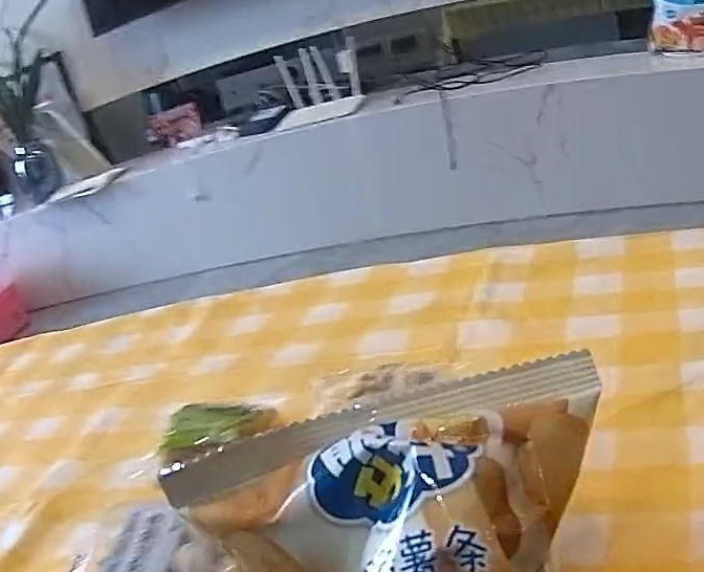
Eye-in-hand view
Pixel column 671, row 496 and pixel column 477, row 420: which is further from the camera? Tell me briefly.
=> Pixel column 671, row 496.
Pixel column 343, row 460 and pixel column 518, row 56: which is further from the camera? Tell me briefly.
=> Pixel column 518, row 56.
dist pixel column 262, row 163 to pixel column 180, row 257? Measure in feet. Tell me briefly.
=> My estimate is 1.2 ft.
